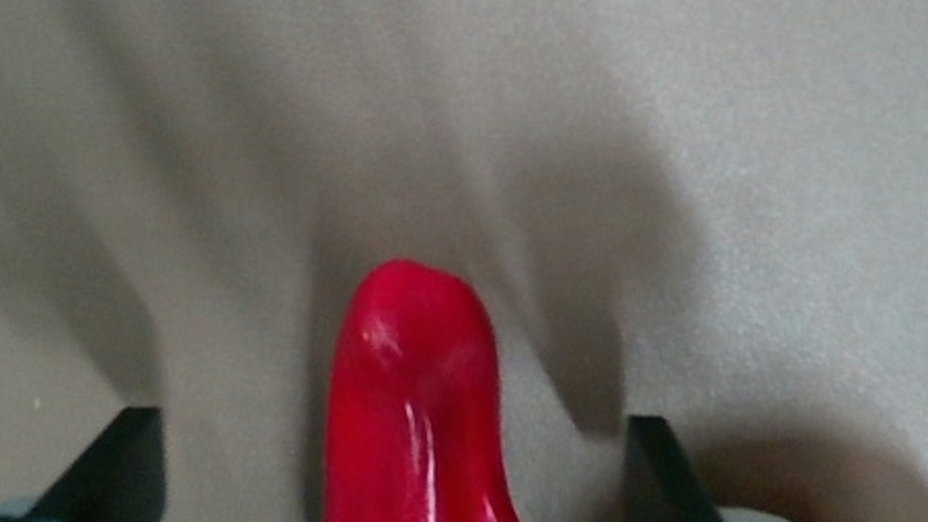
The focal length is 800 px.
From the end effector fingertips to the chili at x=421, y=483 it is three centimetres.
